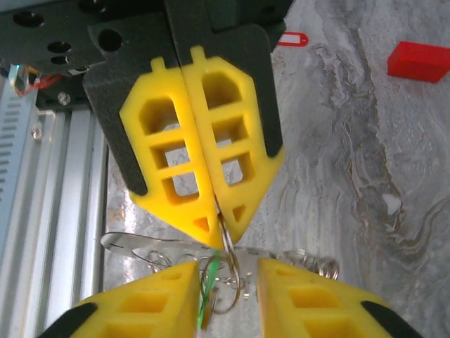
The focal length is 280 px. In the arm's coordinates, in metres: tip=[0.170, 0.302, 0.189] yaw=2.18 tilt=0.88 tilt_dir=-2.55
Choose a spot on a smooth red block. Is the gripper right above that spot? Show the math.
Smooth red block: pixel (416, 61)
Where the gripper would land: (223, 289)
Gap right in the image ≈ 0.227 m
Gap up in the image ≈ 0.238 m
Image right, in the arm's axes = (cos(yaw), sin(yaw)) = (cos(2.18), sin(2.18)) = (-0.572, 0.820)
Image up, in the arm's axes = (-sin(yaw), cos(yaw)) = (-0.820, -0.572)
Move = gap right × image right + gap up × image up = 0.227 × (-0.572, 0.820) + 0.238 × (-0.820, -0.572) = (-0.325, 0.050) m
New position = tip + move = (0.170, 0.302) + (-0.325, 0.050) = (-0.155, 0.352) m
Length of the move = √((-0.325)² + 0.050²) = 0.329 m
Lined up (within 0.02 m)? 0.329 ≥ 0.02, so no
